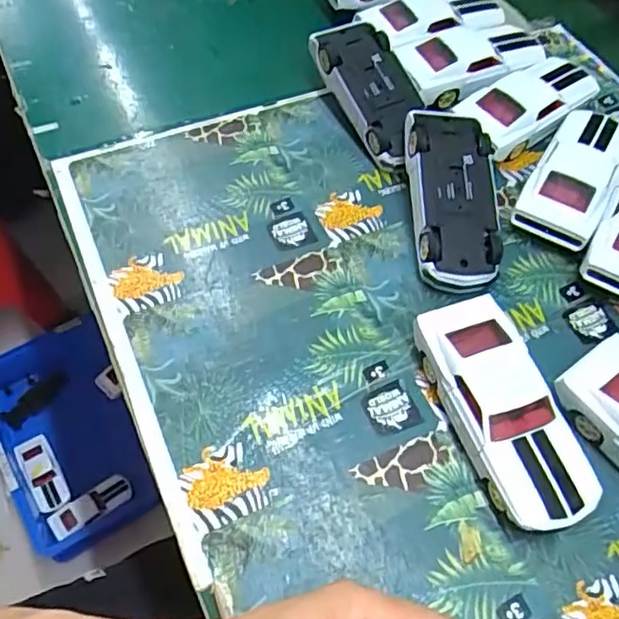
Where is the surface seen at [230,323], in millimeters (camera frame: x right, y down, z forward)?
(-49, 9, 376)

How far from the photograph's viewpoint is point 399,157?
17.06 inches

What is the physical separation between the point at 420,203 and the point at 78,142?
25.3 centimetres

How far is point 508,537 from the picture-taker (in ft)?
1.03

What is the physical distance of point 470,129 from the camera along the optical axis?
1.360 feet

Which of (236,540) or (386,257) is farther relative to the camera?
(386,257)

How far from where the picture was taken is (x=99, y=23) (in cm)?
53.4

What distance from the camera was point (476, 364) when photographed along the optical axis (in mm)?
329

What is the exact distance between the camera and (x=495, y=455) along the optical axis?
314 mm

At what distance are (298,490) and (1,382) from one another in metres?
0.97

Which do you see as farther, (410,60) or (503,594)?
(410,60)

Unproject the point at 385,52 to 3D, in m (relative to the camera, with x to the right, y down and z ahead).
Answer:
(0.056, -0.191, 0.454)

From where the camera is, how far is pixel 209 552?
1.001 feet

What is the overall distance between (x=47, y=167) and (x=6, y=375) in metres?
0.81

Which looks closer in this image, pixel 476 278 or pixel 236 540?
pixel 236 540

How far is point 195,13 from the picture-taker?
1.739 ft

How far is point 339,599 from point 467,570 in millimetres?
97

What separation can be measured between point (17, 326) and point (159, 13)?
79.1 centimetres

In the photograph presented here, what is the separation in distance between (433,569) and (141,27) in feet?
1.57

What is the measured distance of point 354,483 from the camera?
326 millimetres

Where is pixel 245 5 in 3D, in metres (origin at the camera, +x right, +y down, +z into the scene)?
(-0.057, -0.270, 0.543)

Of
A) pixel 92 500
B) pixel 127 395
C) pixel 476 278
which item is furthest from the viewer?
pixel 92 500

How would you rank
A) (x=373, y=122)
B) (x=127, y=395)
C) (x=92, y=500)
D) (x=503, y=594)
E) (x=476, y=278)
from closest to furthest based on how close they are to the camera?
(x=503, y=594) < (x=127, y=395) < (x=476, y=278) < (x=373, y=122) < (x=92, y=500)
